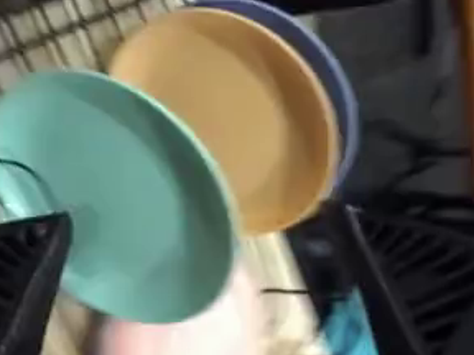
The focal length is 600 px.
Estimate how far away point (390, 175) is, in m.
2.940
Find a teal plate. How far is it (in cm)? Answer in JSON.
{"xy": [112, 193], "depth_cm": 35.8}
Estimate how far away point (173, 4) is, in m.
0.514
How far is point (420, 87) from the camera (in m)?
3.137
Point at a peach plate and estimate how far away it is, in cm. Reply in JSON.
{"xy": [234, 110], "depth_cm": 43.5}
